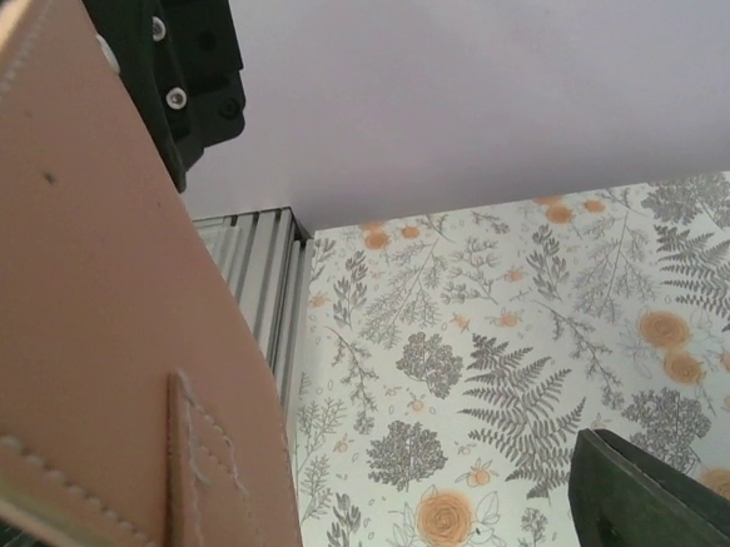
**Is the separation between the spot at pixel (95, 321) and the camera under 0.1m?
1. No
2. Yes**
2

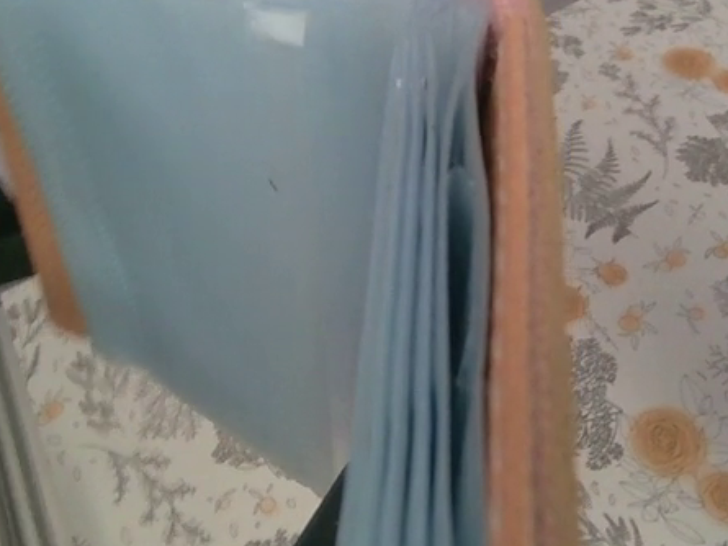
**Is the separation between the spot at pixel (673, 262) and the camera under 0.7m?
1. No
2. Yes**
2

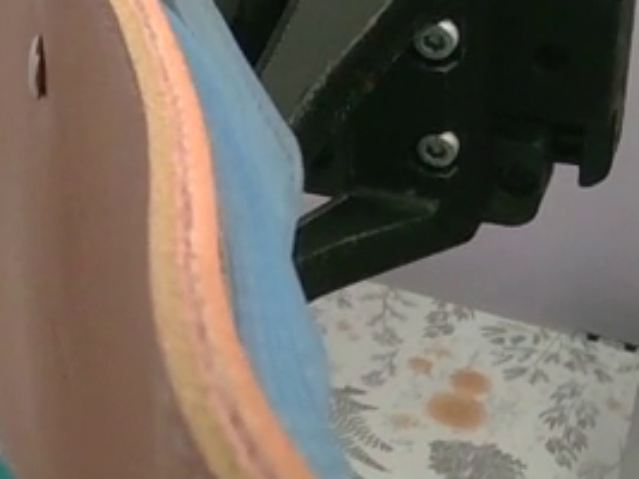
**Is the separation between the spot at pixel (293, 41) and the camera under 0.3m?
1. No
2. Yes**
2

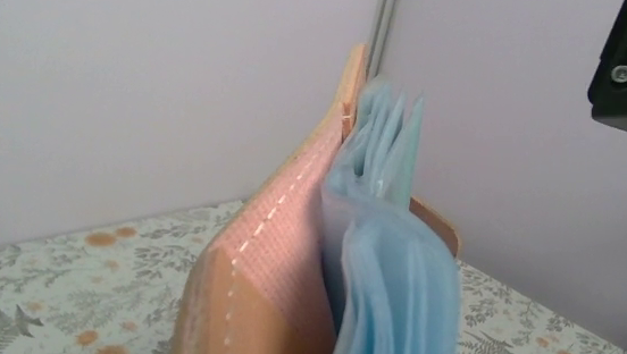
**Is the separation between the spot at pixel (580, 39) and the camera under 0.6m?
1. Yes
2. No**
2

